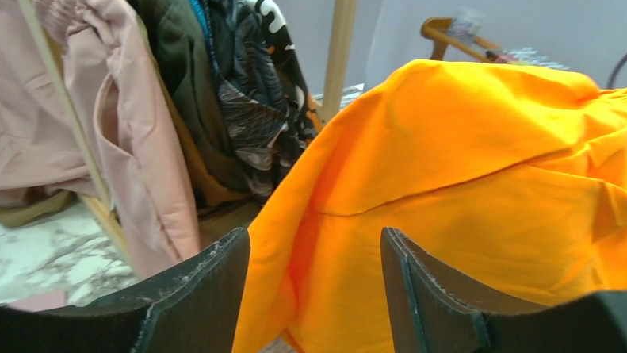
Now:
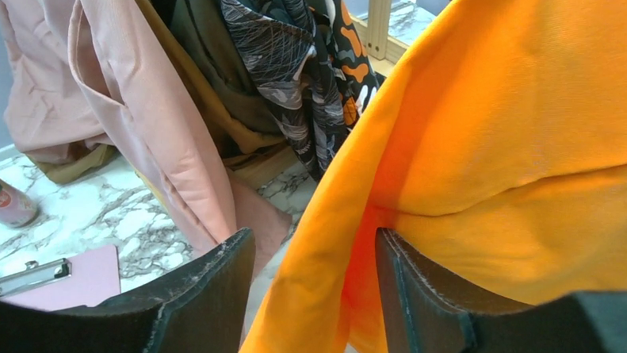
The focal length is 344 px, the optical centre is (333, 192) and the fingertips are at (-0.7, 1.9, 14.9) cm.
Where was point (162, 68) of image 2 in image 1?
[170, 131]
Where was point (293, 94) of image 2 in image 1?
[266, 157]
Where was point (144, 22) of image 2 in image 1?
[162, 97]
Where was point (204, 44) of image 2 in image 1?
[200, 115]
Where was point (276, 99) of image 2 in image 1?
[250, 161]
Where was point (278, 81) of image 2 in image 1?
[255, 147]
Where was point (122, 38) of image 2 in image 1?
[147, 107]
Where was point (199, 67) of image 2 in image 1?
[190, 131]
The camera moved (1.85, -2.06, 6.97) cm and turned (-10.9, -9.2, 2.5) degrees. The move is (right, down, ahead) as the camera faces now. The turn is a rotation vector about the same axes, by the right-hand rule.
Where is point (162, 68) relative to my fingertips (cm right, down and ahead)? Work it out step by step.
Same point in image 1: (170, 131)
Lens distortion: small
Corrected for the turn = (170, 131) rotated by (10.9, 9.2, -2.5) degrees = (223, 72)
Parallax in x = 223 - 162 = 61 px
Pixels from centre = 223 - 333 = -110 px
Depth = (focal length * move right - pixels from centre * move ahead) / parallax = (344 * 1.85 - (-110) * 6.97) / 61 = (636.4 - (-766.7)) / 61 = 1403.1 / 61 = 23.0 cm
Right of the camera ~ -11.6 cm
Down from the camera ~ -8.4 cm
From the fingertips = (right, down, depth) - fingertips = (-11.6, -8.4, 23.0) - (-0.7, 1.9, 14.9) = (-10.9, -10.3, 8.1) cm
Between the fingers? no
